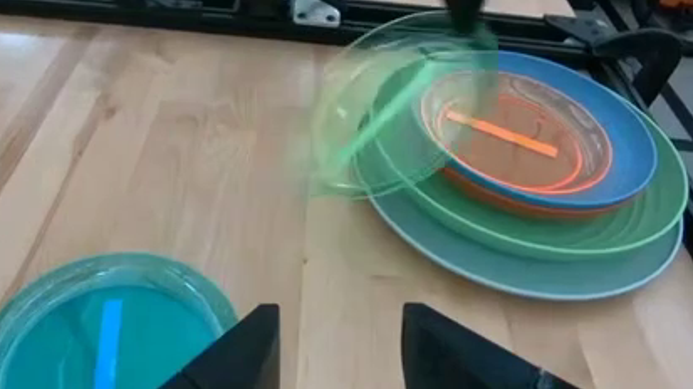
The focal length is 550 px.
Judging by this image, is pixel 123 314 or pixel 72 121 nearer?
pixel 123 314

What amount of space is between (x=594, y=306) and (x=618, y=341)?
0.03 metres

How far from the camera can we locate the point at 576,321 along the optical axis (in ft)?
1.26

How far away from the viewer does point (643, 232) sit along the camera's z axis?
40.1cm

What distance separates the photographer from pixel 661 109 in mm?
2220

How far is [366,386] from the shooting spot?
0.33 m

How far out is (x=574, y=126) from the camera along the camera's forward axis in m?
0.48

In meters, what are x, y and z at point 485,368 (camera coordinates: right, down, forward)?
(0.019, 0.024, 0.077)

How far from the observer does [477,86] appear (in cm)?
49.9

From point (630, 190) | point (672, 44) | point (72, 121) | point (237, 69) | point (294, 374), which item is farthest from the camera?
point (672, 44)

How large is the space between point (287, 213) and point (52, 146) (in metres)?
0.21

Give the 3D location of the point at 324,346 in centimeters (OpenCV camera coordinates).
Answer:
(-1.4, 9.6, 34.0)

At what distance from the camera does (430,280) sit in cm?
39.1

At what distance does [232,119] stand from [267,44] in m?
0.14

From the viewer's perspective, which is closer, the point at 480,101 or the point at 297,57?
the point at 480,101

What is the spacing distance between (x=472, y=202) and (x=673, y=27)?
2.75m

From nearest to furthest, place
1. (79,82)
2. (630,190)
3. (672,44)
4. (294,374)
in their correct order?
(294,374), (630,190), (79,82), (672,44)

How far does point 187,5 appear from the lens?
1.921ft

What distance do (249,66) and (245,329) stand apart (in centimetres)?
50.0

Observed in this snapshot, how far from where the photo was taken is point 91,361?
30.5 centimetres

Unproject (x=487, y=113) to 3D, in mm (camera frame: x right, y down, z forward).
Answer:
(118, -68, 485)

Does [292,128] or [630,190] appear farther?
[292,128]

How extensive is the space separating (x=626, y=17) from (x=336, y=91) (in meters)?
2.50
